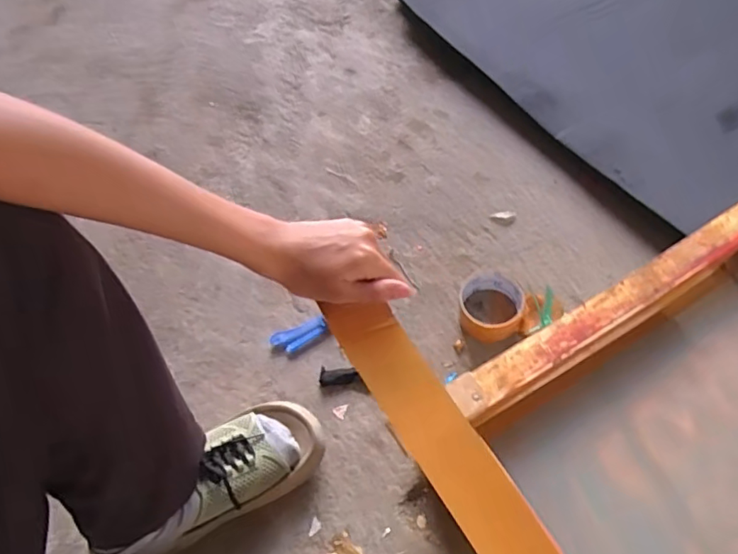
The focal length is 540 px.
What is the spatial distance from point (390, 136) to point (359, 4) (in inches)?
17.17

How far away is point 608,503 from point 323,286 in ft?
1.103

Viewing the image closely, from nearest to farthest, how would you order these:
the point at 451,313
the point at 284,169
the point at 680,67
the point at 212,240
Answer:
the point at 212,240
the point at 451,313
the point at 284,169
the point at 680,67

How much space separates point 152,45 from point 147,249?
427mm

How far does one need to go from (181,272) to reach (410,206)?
0.374 meters

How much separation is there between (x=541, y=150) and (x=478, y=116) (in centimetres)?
14.6

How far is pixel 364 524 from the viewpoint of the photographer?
0.626 metres

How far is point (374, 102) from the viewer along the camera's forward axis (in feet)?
3.580

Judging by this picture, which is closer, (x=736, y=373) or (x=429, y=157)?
(x=736, y=373)

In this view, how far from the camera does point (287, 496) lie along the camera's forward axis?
649mm

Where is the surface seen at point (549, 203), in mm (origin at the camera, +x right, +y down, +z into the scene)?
(322, -130, 939)

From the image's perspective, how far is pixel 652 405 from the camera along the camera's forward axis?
55.6 cm

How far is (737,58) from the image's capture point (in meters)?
1.110

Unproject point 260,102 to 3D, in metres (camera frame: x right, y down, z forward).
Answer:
(-0.191, -0.315, 1.009)

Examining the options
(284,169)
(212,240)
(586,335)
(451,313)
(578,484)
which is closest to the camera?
(212,240)

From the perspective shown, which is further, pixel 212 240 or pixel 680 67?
pixel 680 67

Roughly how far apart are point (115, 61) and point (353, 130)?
418 millimetres

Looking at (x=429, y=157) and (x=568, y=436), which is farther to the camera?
(x=429, y=157)

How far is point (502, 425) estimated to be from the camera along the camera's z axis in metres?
0.541

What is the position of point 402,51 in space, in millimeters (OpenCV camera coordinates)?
(79, -500, 1212)

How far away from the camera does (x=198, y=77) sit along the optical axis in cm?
102.1

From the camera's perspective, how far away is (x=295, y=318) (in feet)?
2.542

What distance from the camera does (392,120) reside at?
1.062 m
